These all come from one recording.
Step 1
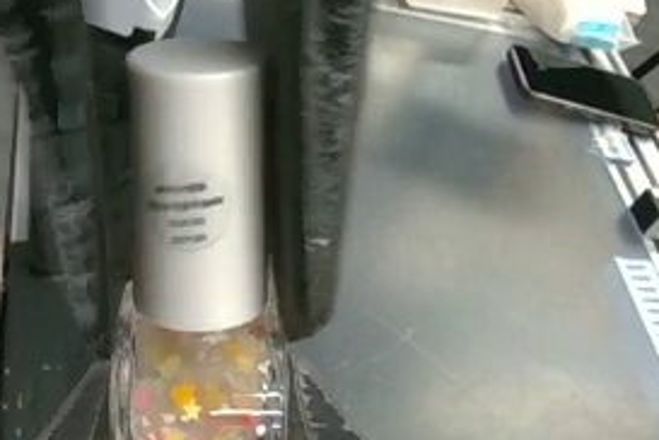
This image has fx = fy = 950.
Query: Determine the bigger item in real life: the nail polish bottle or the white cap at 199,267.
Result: The nail polish bottle.
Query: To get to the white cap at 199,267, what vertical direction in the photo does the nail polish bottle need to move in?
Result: Up.
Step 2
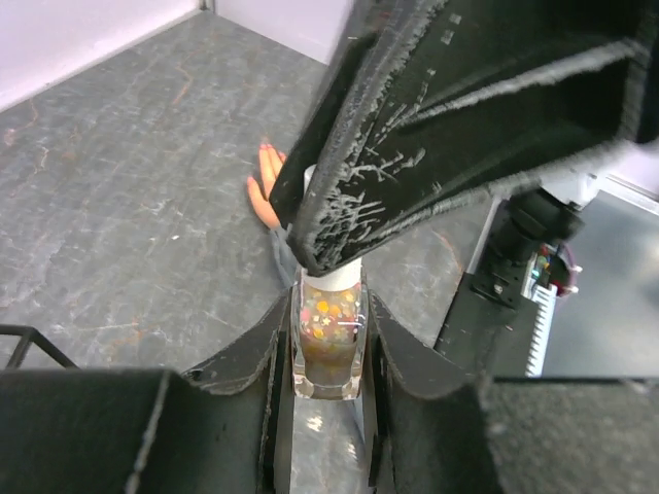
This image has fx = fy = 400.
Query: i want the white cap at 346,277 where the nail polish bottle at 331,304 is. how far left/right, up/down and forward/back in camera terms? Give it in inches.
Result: 0.2 inches to the left / 0.3 inches down / 0.0 inches back.
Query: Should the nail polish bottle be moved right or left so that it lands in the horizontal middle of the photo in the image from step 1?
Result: Right.
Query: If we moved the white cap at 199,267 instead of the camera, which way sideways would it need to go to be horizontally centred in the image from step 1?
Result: Right.
